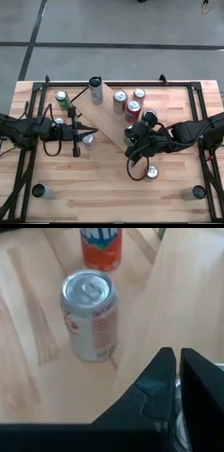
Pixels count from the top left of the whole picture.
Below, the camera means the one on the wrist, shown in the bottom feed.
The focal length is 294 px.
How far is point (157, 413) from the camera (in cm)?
6.2
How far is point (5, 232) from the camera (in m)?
0.523
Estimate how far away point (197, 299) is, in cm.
29.4
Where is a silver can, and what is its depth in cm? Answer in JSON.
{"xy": [90, 316], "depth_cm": 30.9}
